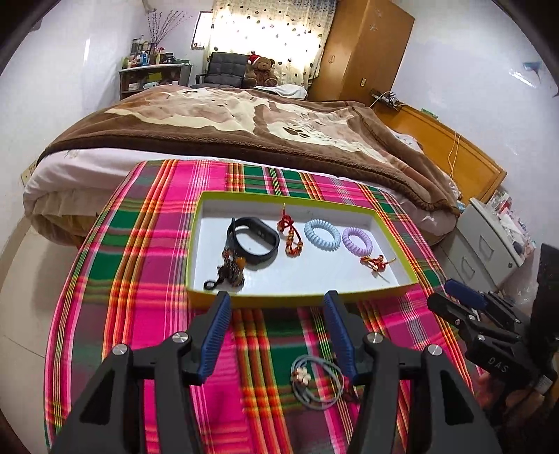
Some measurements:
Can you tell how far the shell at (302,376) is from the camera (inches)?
5.9

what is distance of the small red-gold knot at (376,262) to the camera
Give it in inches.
10.6

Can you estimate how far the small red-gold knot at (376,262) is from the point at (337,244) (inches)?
2.3

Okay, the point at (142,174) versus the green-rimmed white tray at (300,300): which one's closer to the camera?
green-rimmed white tray at (300,300)

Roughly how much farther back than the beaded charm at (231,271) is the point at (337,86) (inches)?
54.2

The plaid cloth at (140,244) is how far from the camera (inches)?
8.5

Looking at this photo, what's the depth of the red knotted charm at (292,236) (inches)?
10.4

